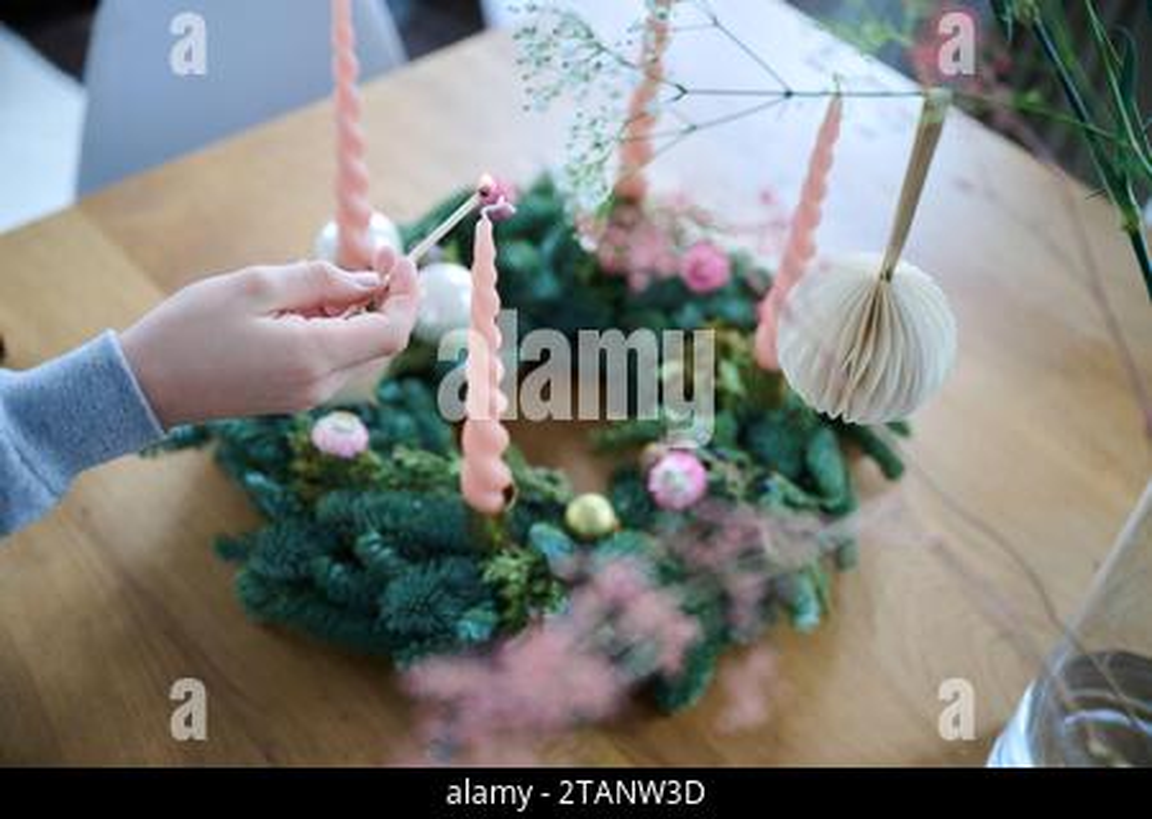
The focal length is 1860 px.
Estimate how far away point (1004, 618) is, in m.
1.179
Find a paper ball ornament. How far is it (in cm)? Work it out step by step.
Pixel: (866, 339)
Endpoints: (776, 339), (953, 341)
Size in pixels = sqrt((953 - 776)**2 + (341 - 339)**2) = 177 px
Real size ~ 8.5 cm
Distance = focal length * real size / size in pixels = 1860 * 8.5 / 177 = 89.3 cm
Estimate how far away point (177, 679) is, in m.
1.122
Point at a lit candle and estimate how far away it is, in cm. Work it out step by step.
Pixel: (485, 385)
Endpoints: (485, 208), (485, 513)
Size in pixels = 513 - 208 = 305 px
Real size ~ 17.5 cm
Distance = focal length * real size / size in pixels = 1860 * 17.5 / 305 = 106.7 cm
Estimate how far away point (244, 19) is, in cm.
152.2
